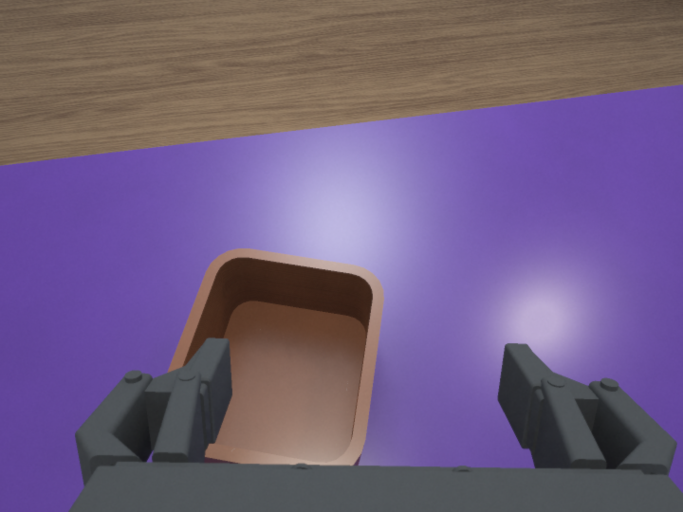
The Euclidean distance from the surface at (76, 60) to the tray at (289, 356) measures 71.6 in.
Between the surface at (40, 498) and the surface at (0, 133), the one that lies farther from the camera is the surface at (0, 133).
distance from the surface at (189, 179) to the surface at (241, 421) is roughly 6.2 in
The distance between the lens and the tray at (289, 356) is 9.5 in.
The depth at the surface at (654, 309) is 10.4 in.
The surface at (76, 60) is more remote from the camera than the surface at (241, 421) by 56.9 in.
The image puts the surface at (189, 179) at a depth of 12.1 in.
